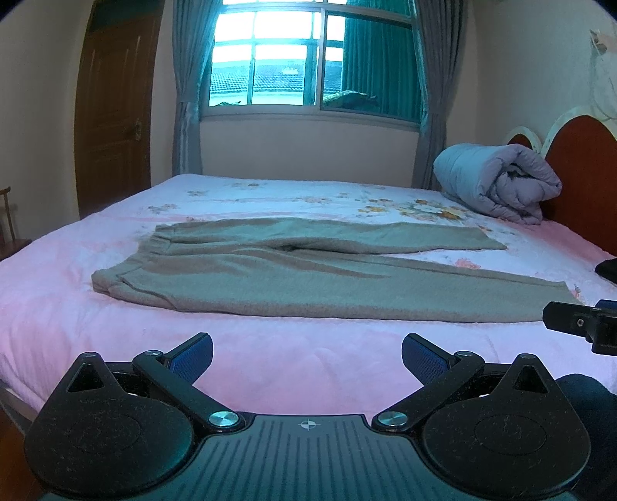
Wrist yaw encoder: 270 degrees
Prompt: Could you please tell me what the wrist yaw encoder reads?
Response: 270 degrees

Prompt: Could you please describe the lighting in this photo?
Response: Bright, natural daylight

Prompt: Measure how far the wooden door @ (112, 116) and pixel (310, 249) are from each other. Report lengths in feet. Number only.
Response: 7.0

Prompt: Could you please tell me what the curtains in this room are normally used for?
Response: Blocking light and giving privacy

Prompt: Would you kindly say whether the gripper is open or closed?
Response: It is open

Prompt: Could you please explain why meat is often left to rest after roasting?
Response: Resting lets the juices settle back into the meat, so it stays moist when it is carved.

